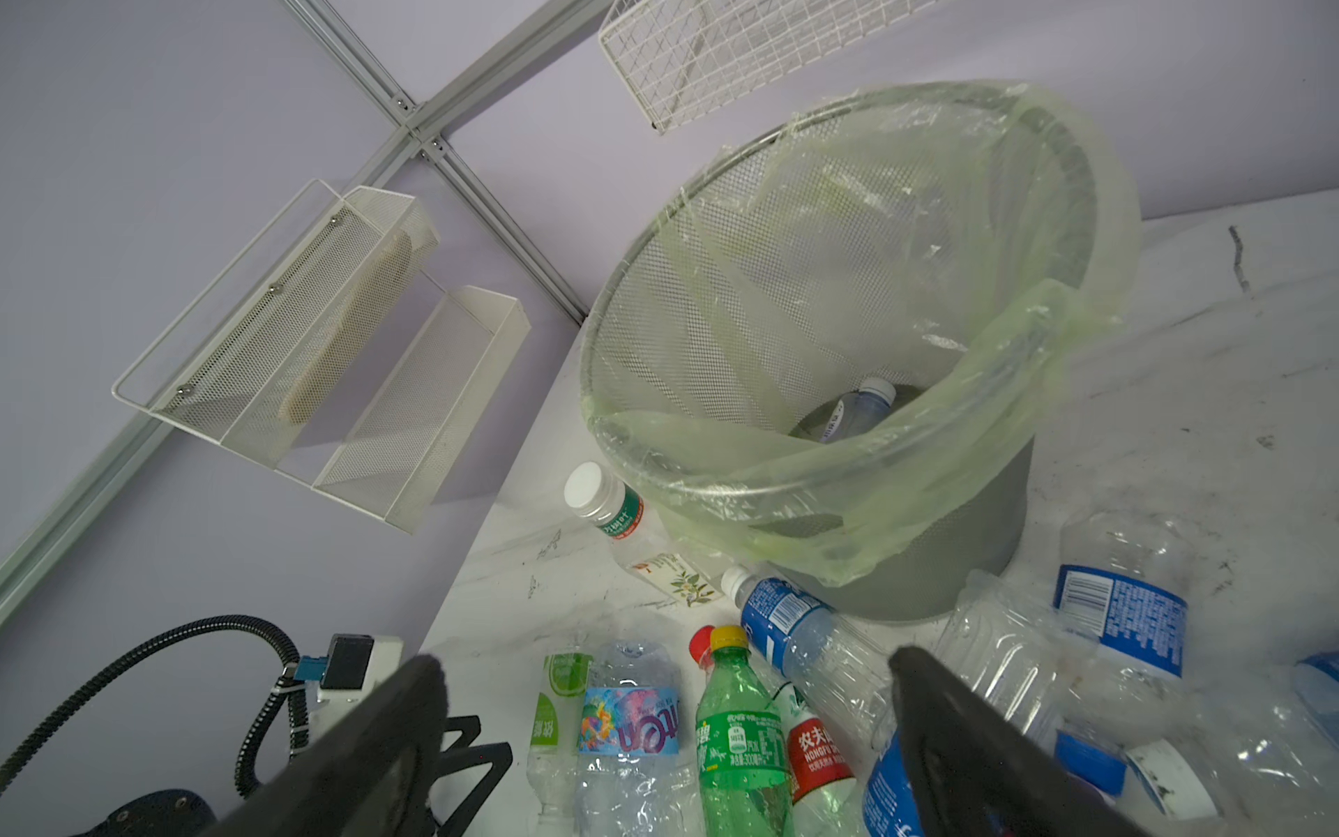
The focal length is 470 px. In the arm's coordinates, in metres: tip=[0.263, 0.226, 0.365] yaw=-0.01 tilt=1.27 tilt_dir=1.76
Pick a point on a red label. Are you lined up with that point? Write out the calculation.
Red label: at (820, 765)
Going straight down, the gripper lands at: (942, 805)
Error right in the picture ≈ -0.061 m
Error up in the picture ≈ 0.019 m
Picture right, in the arm's axes = (cos(yaw), sin(yaw)) = (cos(-0.01), sin(-0.01)) = (1.000, -0.010)
Picture up, in the arm's axes = (-sin(yaw), cos(yaw)) = (0.010, 1.000)
Move = error right × picture right + error up × picture up = -0.061 × (1.000, -0.010) + 0.019 × (0.010, 1.000) = (-0.061, 0.020) m
Target = tip + move = (0.263, 0.226) + (-0.061, 0.020) = (0.202, 0.246) m
Length of the move = √((-0.061)² + 0.020²) = 0.064 m
Lined up (within 0.02 m)? 0.064 ≥ 0.02, so no
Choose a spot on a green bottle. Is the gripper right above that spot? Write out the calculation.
Green bottle: at (741, 742)
Going straight down, the gripper lands at: (942, 805)
Error right in the picture ≈ -0.097 m
Error up in the picture ≈ 0.029 m
Picture right, in the arm's axes = (cos(yaw), sin(yaw)) = (cos(-0.01), sin(-0.01)) = (1.000, -0.010)
Picture up, in the arm's axes = (-sin(yaw), cos(yaw)) = (0.010, 1.000)
Move = error right × picture right + error up × picture up = -0.097 × (1.000, -0.010) + 0.029 × (0.010, 1.000) = (-0.097, 0.030) m
Target = tip + move = (0.263, 0.226) + (-0.097, 0.030) = (0.166, 0.256) m
Length of the move = √((-0.097)² + 0.030²) = 0.102 m
Lined up (within 0.02 m)? 0.102 ≥ 0.02, so no
